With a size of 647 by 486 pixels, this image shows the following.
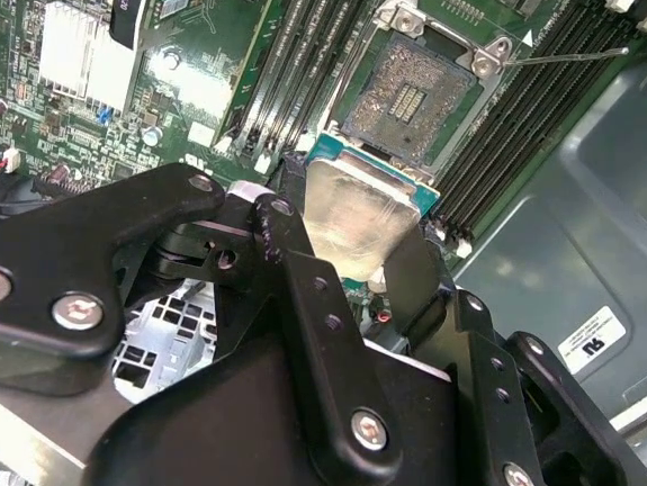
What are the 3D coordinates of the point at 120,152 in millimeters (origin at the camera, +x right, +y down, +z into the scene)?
(-119, -53, 262)

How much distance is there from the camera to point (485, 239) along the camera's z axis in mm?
286

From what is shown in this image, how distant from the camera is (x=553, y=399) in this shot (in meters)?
0.100

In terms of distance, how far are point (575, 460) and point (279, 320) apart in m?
0.068

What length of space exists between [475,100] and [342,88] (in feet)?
0.235

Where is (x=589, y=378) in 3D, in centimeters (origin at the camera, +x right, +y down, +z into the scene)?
(11.0, 5.6, 18.3)

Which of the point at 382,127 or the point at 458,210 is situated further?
the point at 458,210

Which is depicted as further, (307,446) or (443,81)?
(443,81)

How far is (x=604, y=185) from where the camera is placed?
0.217 meters

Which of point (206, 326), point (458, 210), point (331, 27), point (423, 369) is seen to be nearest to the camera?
point (423, 369)

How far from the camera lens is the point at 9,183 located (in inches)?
10.73

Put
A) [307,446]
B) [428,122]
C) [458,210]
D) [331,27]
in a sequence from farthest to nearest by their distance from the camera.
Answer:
[458,210] → [428,122] → [331,27] → [307,446]

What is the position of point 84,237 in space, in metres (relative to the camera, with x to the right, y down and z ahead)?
(-0.039, -0.001, 0.072)

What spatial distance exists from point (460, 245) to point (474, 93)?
9.1 centimetres

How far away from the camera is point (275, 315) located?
0.293ft

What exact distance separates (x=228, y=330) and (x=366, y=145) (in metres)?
0.174

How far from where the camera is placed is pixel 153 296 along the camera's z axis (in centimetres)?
9.6

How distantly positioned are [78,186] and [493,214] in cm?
26.0

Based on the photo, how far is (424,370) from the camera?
0.298 feet

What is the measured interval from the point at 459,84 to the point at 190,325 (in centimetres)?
24.0

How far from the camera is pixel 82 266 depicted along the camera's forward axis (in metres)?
0.067

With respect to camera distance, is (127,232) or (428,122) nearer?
(127,232)

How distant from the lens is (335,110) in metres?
0.243
